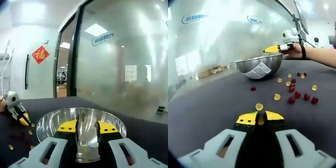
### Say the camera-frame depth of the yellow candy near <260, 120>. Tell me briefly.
Roughly 114 millimeters from the viewpoint.

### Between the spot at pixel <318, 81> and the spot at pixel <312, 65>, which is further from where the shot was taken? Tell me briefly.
The spot at pixel <312, 65>, by depth.

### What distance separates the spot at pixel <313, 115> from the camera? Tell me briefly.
Depth: 89 millimeters.

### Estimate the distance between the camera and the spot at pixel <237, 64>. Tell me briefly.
Roughly 281 millimeters.

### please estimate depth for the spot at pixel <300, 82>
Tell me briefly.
Around 208 millimeters.

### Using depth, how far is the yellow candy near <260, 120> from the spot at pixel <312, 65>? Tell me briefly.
roughly 525 millimeters

